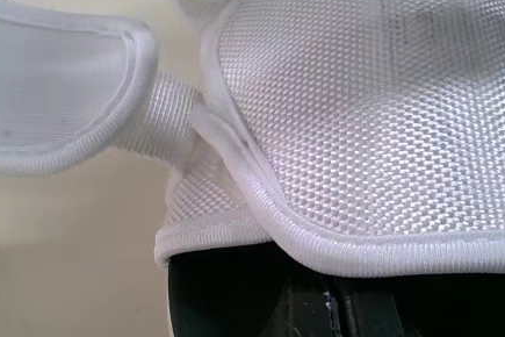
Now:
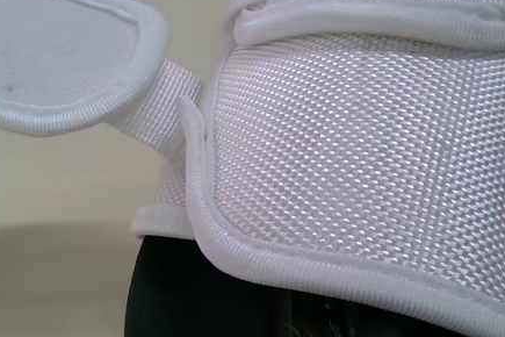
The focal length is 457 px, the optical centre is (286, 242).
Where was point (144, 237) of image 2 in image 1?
on the gripper
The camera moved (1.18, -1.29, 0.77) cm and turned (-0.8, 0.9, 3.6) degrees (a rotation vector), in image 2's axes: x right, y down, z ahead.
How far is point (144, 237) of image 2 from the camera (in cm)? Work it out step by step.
Match in image 1: it moves with the camera, so can't triangulate
Estimated depth ≈ 11.6 cm
